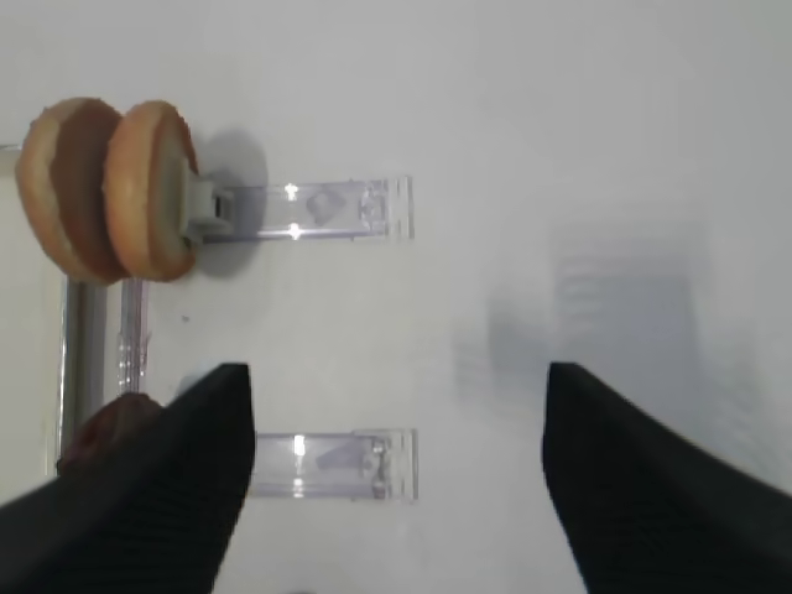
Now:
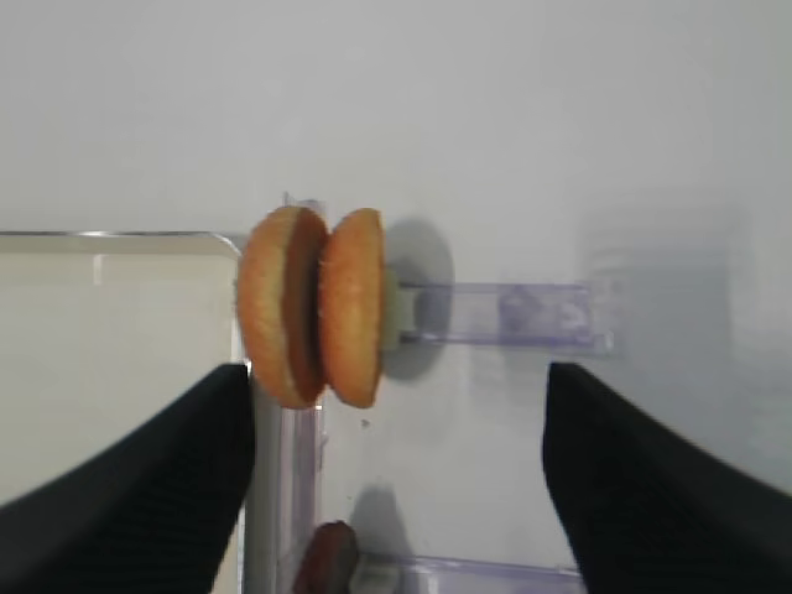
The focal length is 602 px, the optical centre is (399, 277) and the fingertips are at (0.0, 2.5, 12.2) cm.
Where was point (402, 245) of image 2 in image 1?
[222, 156]
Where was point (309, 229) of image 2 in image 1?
[98, 115]
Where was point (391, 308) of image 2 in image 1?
[183, 191]
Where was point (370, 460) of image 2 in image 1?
[190, 351]
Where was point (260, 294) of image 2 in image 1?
[33, 157]
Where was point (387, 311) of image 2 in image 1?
[181, 193]
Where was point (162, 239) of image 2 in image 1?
out of view
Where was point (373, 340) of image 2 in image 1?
[144, 204]
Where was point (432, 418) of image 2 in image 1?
[248, 309]
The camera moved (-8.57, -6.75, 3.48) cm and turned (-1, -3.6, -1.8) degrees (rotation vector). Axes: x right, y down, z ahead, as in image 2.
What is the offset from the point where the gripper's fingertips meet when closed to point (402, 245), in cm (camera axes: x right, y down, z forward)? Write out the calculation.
Match in image 1: (222, 156)
Lens distortion: small
Without the rotation = (222, 156) rotated by (1, 3.6, 1.8) degrees = (266, 142)
Shift in x = 266 - 402 = -136 px
Pixels from centre = 266 - 399 = -133 px
Depth = (focal length * move right - pixels from centre * move ahead) / shift = (602 * (-8.57) - (-133) * 3.48) / (-136) = (-5159.14 - (-462.84)) / (-136) = -4696.3 / (-136) = 34.5 cm
Right of the camera = (x - centre x) * depth / focal length = (402 - 399) * 34.5 / 602 = 0.2 cm
Down from the camera = (y - centre y) * depth / focal length = (245 - 277) * 34.5 / 602 = -1.8 cm
From the fingertips = (right, down, depth) - fingertips = (0.2, -1.8, 34.5) - (0.0, 2.5, 12.2) = (0.2, -4.3, 22.3) cm
Between the fingers? no
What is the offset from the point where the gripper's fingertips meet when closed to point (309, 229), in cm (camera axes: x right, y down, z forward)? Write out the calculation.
Match in image 1: (98, 115)
Lens distortion: small
Without the rotation = (98, 115) rotated by (1, 3.6, 1.8) degrees = (148, 100)
Shift in x = 148 - 309 = -161 px
Pixels from centre = 148 - 399 = -251 px
Depth = (focal length * move right - pixels from centre * move ahead) / shift = (602 * (-8.57) - (-251) * 3.48) / (-161) = (-5159.14 - (-873.48)) / (-161) = -4285.66 / (-161) = 26.6 cm
Right of the camera = (x - centre x) * depth / focal length = (309 - 399) * 26.6 / 602 = -4.0 cm
Down from the camera = (y - centre y) * depth / focal length = (229 - 277) * 26.6 / 602 = -2.1 cm
From the fingertips = (right, down, depth) - fingertips = (-4.0, -2.1, 26.6) - (0.0, 2.5, 12.2) = (-4.0, -4.6, 14.4) cm
Between the fingers? no
